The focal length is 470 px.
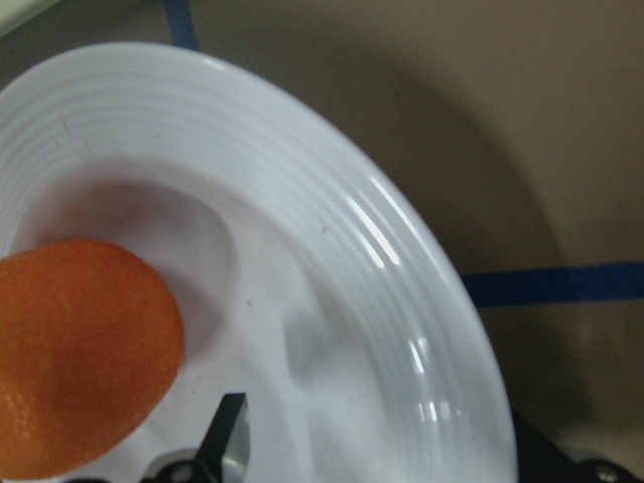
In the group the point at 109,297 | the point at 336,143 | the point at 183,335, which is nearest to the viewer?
the point at 336,143

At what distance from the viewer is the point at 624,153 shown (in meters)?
0.111

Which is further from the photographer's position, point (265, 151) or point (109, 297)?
point (109, 297)

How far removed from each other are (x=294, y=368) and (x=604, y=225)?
103 mm

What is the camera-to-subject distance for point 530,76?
115mm

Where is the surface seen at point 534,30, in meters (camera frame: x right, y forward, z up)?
(0.050, 0.113, 0.051)

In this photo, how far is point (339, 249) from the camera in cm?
12.1

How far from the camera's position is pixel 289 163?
0.393 feet

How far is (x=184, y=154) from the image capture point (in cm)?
13.5

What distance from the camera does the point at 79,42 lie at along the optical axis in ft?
0.569

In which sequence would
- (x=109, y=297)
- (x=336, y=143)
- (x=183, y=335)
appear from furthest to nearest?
(x=183, y=335), (x=109, y=297), (x=336, y=143)

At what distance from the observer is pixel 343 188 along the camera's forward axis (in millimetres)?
114

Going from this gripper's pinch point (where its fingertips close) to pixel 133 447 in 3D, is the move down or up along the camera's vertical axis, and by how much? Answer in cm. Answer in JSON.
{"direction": "down", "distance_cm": 2.8}

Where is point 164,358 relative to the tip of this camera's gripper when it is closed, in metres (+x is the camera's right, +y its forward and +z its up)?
(-0.067, 0.001, 0.018)

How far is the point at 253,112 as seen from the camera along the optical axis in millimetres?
119

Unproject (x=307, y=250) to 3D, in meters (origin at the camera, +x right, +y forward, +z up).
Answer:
(-0.006, 0.128, -0.003)

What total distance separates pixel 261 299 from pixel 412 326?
6.2 cm

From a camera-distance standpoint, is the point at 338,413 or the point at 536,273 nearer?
the point at 536,273

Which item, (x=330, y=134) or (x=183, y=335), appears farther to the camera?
(x=183, y=335)

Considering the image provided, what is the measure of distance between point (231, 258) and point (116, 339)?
44 millimetres

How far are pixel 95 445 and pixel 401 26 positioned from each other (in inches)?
5.90

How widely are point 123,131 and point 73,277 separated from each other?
1.89 inches

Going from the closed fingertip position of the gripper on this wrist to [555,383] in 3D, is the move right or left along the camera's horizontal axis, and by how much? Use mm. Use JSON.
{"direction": "right", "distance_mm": 53}

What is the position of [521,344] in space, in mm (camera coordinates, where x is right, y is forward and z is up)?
(54, 131, -30)

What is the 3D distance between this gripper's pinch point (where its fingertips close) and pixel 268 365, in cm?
3.6

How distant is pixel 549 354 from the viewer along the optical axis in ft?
0.421

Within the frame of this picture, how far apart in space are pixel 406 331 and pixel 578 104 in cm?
6.9
